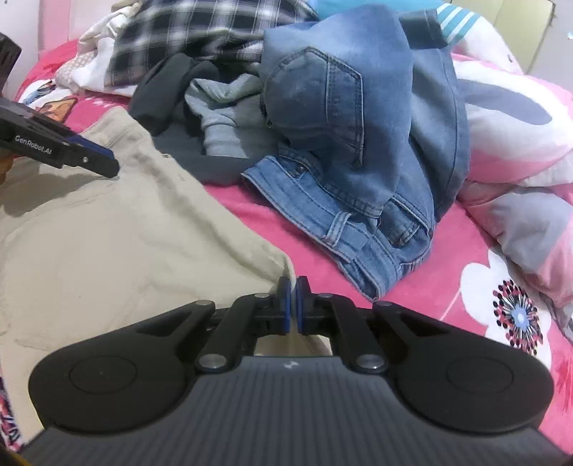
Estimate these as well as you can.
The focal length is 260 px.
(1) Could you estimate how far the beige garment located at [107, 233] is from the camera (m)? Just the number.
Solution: 0.167
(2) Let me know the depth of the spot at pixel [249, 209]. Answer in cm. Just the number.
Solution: 25.5
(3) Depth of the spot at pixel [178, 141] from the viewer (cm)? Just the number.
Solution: 29.7
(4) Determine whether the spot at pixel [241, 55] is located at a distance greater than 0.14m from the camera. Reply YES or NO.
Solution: YES.
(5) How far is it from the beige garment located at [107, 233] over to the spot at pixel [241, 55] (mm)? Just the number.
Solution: 280
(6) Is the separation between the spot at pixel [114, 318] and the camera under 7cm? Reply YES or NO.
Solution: NO.
